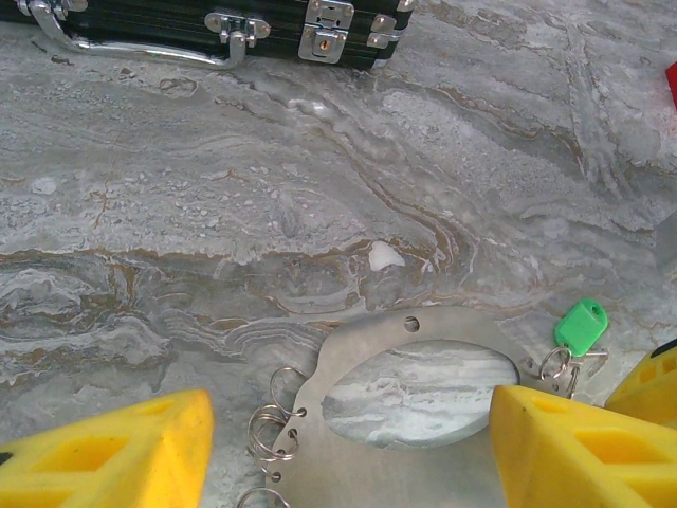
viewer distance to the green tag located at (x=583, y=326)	25.4 centimetres.
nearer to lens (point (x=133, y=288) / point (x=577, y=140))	Point (x=133, y=288).
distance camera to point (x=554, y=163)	31.2 centimetres.
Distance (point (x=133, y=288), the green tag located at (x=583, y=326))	25.6 centimetres.
